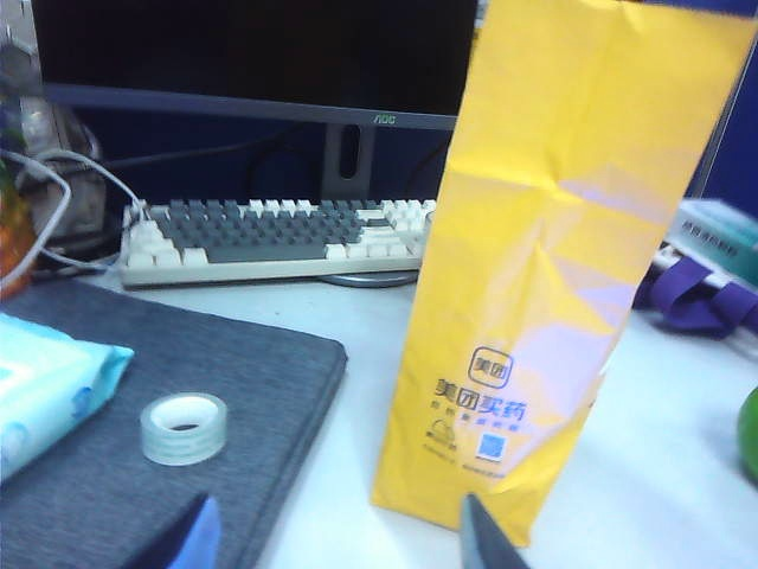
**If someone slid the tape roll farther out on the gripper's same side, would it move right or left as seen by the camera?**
Left

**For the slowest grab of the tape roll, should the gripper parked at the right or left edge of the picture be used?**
Right

